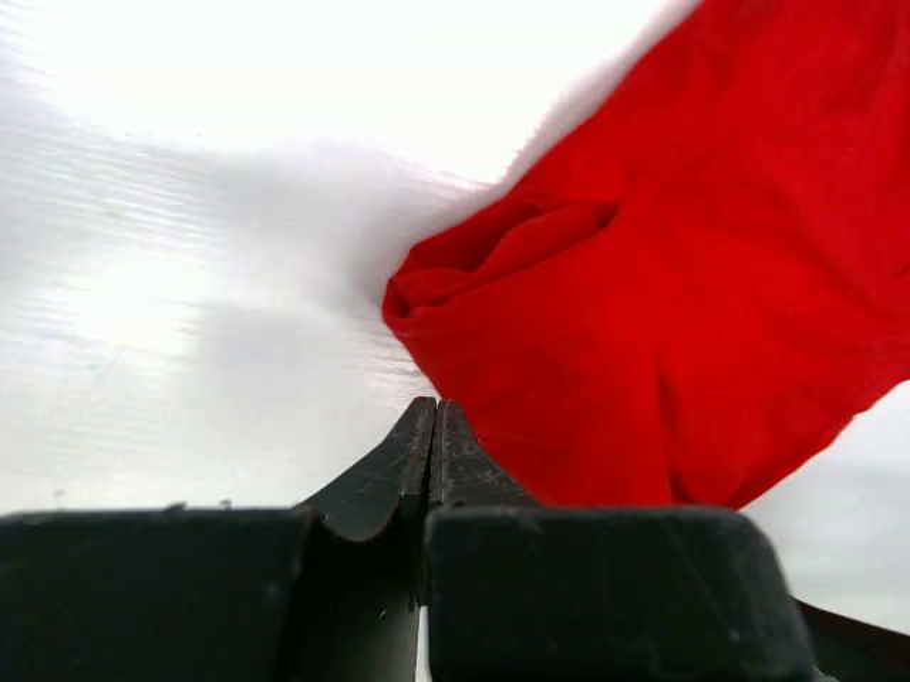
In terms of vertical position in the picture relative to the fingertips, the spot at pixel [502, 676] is further down.
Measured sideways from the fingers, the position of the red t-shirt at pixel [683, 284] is 10.5 cm to the right.
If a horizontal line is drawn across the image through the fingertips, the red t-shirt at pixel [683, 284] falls above it.
